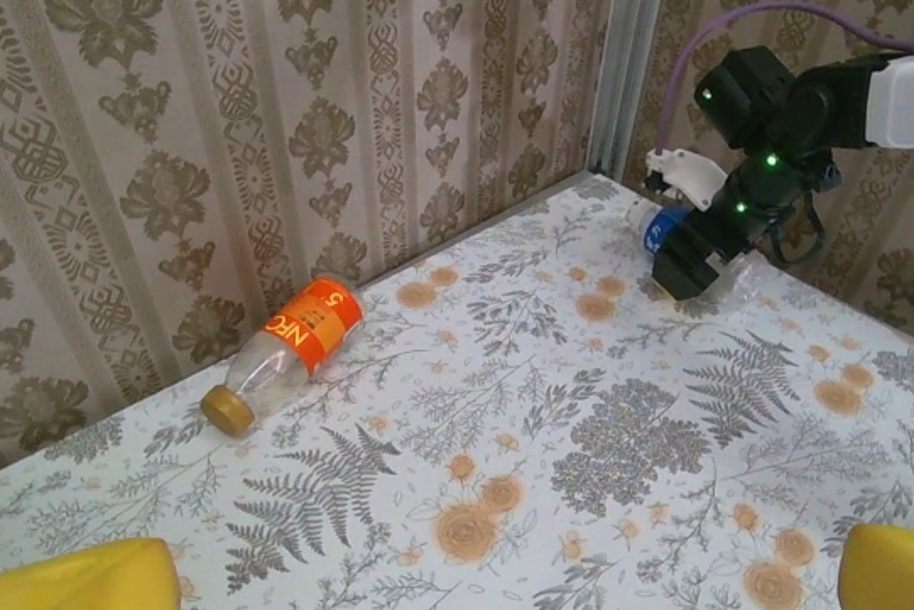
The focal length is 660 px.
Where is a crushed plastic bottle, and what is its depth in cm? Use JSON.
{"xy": [276, 364], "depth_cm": 53.3}
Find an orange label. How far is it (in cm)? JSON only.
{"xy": [313, 323], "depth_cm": 54.9}
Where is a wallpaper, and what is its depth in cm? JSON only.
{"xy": [205, 112], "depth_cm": 48.5}
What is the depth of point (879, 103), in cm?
43.1
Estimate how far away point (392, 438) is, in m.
0.535
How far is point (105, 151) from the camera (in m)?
0.447
